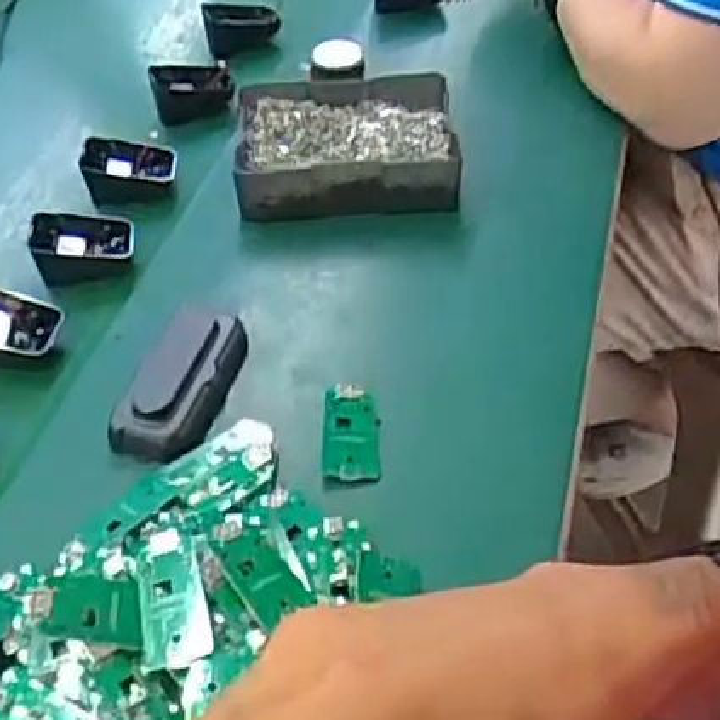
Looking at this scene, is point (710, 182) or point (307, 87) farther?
point (710, 182)

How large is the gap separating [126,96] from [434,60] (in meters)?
0.53

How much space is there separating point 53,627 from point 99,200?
1.203 feet

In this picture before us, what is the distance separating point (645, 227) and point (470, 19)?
24.7 cm

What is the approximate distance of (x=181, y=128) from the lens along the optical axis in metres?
0.79

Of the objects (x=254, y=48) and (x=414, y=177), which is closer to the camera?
(x=414, y=177)

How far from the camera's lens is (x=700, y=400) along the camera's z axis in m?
1.05

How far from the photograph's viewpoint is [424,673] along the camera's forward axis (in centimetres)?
22.9

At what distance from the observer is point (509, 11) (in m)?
0.88

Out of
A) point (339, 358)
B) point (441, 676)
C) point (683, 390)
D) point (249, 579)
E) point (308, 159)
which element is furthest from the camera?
point (683, 390)

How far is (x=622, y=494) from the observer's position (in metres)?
1.20

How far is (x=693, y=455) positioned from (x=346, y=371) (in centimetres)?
58.5

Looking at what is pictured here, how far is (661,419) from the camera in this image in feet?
3.63

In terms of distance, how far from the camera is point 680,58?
0.73m

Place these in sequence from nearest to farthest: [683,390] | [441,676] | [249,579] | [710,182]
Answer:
[441,676], [249,579], [710,182], [683,390]

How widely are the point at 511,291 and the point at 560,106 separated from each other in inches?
6.92

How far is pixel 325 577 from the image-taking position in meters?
0.49

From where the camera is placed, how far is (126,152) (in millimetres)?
729

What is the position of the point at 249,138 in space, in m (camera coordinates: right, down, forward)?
(-0.082, -0.163, 0.706)

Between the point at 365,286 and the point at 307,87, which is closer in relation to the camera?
the point at 365,286

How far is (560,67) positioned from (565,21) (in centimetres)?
3.7

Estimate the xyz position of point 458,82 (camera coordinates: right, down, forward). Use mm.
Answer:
(81, -227, 790)

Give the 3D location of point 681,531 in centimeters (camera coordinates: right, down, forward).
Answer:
(35.5, 18.9, 112.1)
